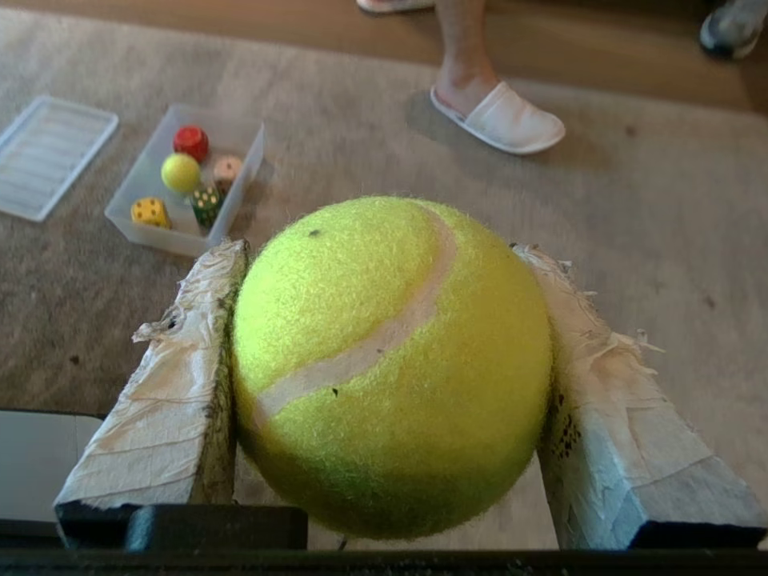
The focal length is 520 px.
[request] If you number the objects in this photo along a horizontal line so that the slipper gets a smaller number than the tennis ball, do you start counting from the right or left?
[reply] right
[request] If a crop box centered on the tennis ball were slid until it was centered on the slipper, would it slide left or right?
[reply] right
